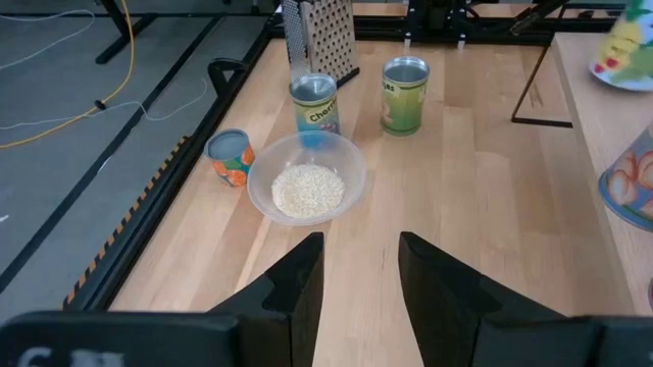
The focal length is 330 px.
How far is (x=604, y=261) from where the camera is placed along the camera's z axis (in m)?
0.375

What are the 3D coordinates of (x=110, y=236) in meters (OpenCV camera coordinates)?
(-1.016, 0.227, 1.518)

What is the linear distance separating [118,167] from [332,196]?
5.823 feet

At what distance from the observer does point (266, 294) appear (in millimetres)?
65

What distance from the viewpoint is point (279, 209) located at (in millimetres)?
451

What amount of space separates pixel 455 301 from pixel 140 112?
7.917 ft

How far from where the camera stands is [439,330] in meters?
0.075

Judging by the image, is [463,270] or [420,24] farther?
[420,24]

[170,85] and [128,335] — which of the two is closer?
[128,335]

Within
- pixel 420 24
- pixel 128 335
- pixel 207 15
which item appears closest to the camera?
pixel 128 335

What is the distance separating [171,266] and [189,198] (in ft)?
0.358

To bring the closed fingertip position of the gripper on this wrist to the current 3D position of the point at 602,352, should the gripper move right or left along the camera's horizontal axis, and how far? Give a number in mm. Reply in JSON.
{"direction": "right", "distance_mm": 20}

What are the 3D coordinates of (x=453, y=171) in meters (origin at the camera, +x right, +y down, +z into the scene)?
(0.178, -0.022, 0.474)

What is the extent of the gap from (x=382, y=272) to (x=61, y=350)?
14.85 inches

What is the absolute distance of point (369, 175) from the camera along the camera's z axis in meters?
0.485

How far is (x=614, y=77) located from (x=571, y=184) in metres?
0.160

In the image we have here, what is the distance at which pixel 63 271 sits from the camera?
142.2cm

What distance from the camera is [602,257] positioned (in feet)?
1.240

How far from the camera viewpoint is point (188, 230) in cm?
45.4

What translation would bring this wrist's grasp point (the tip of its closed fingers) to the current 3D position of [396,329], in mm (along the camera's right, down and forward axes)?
(61, 134, 242)

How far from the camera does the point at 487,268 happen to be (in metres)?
0.383

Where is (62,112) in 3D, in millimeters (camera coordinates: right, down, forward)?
(-1770, -494, 2164)

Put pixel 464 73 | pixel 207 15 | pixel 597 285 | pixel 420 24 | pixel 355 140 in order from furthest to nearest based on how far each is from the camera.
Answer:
pixel 207 15, pixel 420 24, pixel 464 73, pixel 355 140, pixel 597 285

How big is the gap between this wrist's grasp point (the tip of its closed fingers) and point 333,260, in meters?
0.308

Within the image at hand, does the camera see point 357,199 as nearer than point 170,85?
Yes

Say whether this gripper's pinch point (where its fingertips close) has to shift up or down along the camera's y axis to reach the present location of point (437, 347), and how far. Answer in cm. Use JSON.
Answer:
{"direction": "down", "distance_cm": 1.8}

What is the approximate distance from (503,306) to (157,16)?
3.583 m
